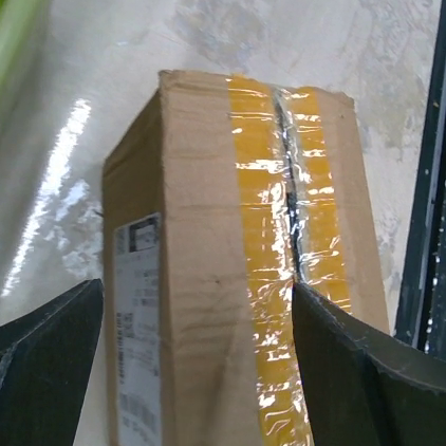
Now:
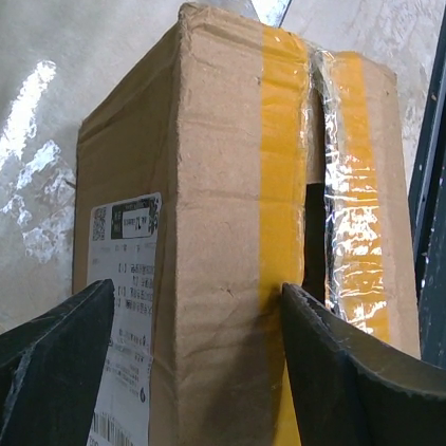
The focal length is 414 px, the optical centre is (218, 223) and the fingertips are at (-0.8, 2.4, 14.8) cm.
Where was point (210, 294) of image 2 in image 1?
[199, 285]
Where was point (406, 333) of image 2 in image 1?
[370, 313]
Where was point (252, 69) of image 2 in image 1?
[221, 109]
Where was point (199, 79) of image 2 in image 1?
[177, 124]
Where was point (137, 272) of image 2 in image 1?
[148, 275]
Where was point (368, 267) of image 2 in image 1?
[330, 260]
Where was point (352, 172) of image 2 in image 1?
[312, 183]
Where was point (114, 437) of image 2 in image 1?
[140, 411]
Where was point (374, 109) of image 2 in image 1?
[329, 131]
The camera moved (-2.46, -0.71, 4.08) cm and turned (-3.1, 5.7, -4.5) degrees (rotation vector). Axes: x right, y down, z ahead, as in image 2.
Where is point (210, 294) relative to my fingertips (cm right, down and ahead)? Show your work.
Match in image 1: (199, 285)
Lens distortion: small
Corrected for the turn = (199, 285) rotated by (3.1, -5.7, 4.5) degrees = (154, 259)
Disparity in x = 154 - 210 = -56 px
Pixels from centre = 154 - 218 = -64 px
Depth = (focal length * move right - pixels from centre * move ahead) / disparity = (414 * (-2.46) - (-64) * 4.08) / (-56) = (-1018.44 - (-261.12)) / (-56) = -757.32 / (-56) = 13.5 cm
Right of the camera = (x - centre x) * depth / focal length = (210 - 218) * 13.5 / 414 = -0.3 cm
Down from the camera = (y - centre y) * depth / focal length = (294 - 223) * 13.5 / 414 = 2.3 cm
From the fingertips = (right, down, depth) - fingertips = (-0.3, 2.3, 13.5) - (-0.8, 2.4, 14.8) = (0.5, -0.1, -1.3) cm
Would closing now pinch that exact spot? yes
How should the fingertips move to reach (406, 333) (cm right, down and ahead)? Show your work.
Match in image 1: (370, 313)
Lens distortion: small
Corrected for the turn = (370, 313) rotated by (3.1, -5.7, 4.5) degrees = (317, 297)
Disparity in x = 317 - 406 = -89 px
Pixels from centre = 317 - 218 = 99 px
Depth = (focal length * move right - pixels from centre * move ahead) / disparity = (414 * (-2.46) - 99 * 4.08) / (-89) = (-1018.44 - 403.92) / (-89) = -1422.36 / (-89) = 16.0 cm
Right of the camera = (x - centre x) * depth / focal length = (406 - 218) * 16.0 / 414 = 7.3 cm
Down from the camera = (y - centre y) * depth / focal length = (333 - 223) * 16.0 / 414 = 4.3 cm
From the fingertips = (right, down, depth) - fingertips = (7.3, 4.3, 16.0) - (-0.8, 2.4, 14.8) = (8.1, 1.9, 1.2) cm
Would closing now pinch that exact spot? no
